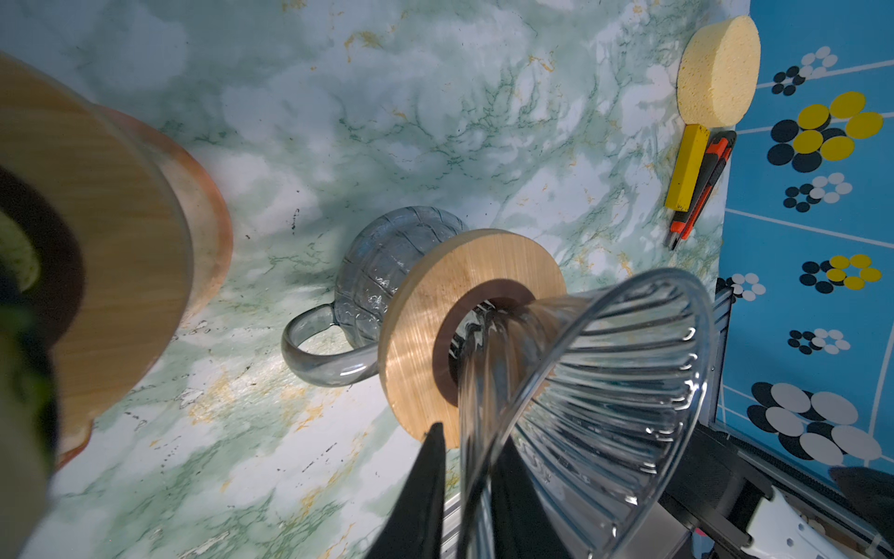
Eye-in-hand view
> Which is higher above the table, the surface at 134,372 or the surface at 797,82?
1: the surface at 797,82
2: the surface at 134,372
2
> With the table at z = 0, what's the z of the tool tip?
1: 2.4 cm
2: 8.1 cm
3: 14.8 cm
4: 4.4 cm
3
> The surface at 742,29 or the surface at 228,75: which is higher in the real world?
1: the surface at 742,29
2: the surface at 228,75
1
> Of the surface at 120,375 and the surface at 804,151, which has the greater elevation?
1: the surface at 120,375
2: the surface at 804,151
1
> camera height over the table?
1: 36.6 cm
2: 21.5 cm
2
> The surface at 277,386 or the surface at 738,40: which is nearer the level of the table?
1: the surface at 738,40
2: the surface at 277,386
2
